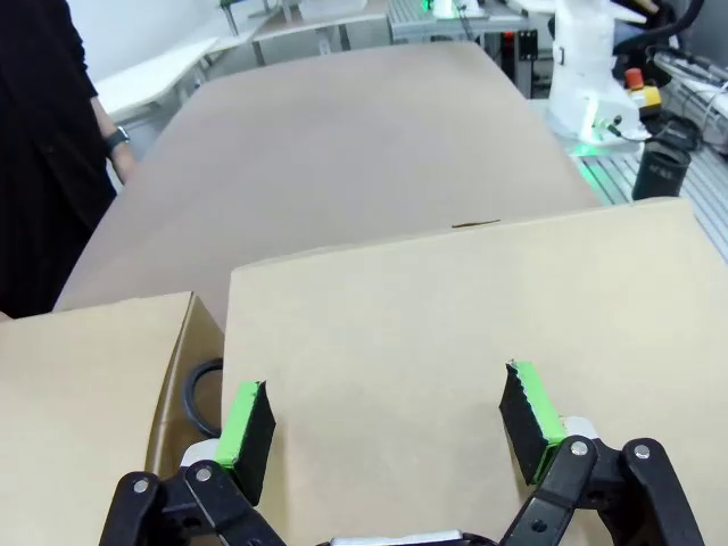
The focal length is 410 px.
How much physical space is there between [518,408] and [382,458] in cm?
5.0

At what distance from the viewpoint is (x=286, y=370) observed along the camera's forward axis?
0.163m

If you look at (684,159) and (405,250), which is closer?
(405,250)

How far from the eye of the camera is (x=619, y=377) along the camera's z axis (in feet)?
0.460

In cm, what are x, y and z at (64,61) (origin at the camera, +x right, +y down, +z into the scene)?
(-39.7, -28.8, 38.8)

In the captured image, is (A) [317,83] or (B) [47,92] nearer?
(B) [47,92]

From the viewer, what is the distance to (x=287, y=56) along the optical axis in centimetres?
181.0

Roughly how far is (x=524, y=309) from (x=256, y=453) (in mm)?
120

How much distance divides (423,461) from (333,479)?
0.032 meters

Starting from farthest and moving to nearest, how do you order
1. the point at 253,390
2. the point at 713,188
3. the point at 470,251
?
1. the point at 713,188
2. the point at 470,251
3. the point at 253,390

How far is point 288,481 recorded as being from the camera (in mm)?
136

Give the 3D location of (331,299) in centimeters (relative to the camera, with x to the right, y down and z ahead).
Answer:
(-1.4, 0.9, 18.1)

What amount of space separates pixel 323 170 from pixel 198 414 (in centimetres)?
32.6

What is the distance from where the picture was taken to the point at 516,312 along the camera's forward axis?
0.546ft

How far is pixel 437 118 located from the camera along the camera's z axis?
19.75 inches

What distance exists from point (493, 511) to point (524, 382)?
4.5cm

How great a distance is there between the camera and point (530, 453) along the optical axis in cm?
10.5

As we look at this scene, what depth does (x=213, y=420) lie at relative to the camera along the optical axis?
0.221 m

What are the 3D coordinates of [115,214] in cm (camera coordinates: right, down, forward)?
(-32.5, -8.5, 46.9)

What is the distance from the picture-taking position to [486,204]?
0.375m

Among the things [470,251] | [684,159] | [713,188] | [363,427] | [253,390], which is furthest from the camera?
[713,188]

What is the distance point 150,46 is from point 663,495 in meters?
2.946

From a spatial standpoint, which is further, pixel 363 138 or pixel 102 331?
pixel 363 138
